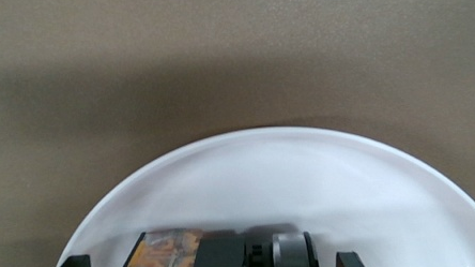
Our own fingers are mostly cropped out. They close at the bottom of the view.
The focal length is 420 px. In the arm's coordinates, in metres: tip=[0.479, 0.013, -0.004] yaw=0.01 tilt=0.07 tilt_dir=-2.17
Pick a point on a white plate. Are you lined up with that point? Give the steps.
White plate: at (365, 198)
Where the gripper would land: (213, 261)
Error right in the image ~ 0.057 m
Error up in the image ~ 0.027 m
Image right, in the arm's axes = (cos(yaw), sin(yaw)) = (cos(0.01), sin(0.01)) = (1.000, 0.010)
Image up, in the arm's axes = (-sin(yaw), cos(yaw)) = (-0.010, 1.000)
Move = error right * image right + error up * image up = 0.057 * (1.000, 0.010) + 0.027 * (-0.010, 1.000) = (0.057, 0.028) m
New position = tip + move = (0.479, 0.013) + (0.057, 0.028) = (0.536, 0.041) m
Distance to move = sqrt(0.057**2 + 0.028**2) = 0.064 m
Lined up (within 0.02 m)? 0.064 >= 0.02, so no
